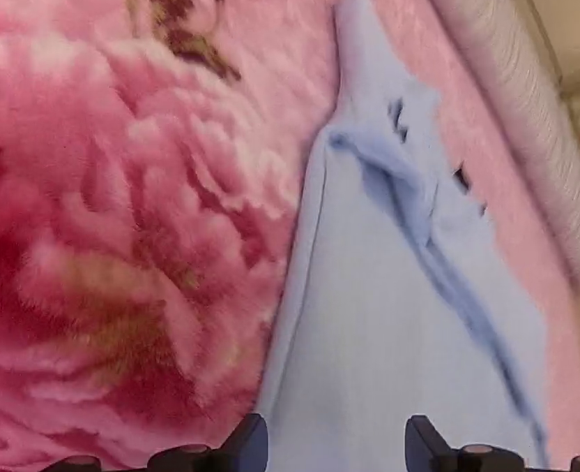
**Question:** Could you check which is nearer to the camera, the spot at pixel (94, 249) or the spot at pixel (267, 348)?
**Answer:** the spot at pixel (94, 249)

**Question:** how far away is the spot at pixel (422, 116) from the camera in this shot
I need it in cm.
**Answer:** 43.3 cm

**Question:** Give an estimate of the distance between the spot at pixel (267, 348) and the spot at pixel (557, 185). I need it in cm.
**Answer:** 119.6 cm

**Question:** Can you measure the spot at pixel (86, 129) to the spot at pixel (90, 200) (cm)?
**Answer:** 2.0 cm

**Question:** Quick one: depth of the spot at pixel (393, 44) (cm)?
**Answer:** 53.2 cm

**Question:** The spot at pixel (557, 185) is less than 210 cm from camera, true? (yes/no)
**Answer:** yes

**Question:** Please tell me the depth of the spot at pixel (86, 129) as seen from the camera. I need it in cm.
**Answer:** 12.9 cm

